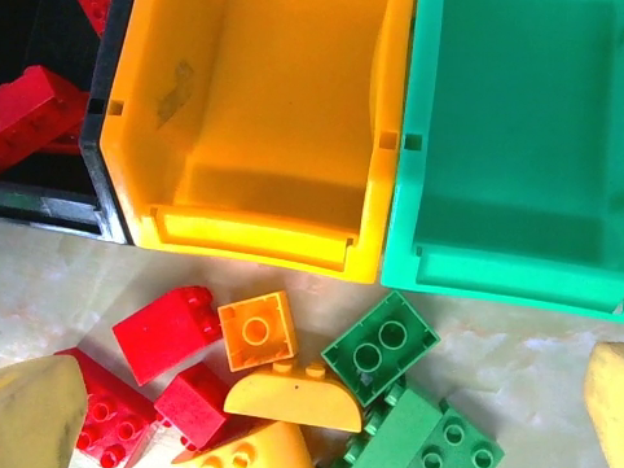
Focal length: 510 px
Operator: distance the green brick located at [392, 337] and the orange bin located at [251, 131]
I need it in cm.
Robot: 13.3
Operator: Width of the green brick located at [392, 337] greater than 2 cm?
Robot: Yes.
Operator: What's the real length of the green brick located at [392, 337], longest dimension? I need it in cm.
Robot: 4.7
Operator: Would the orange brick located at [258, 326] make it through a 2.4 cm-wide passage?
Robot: No.
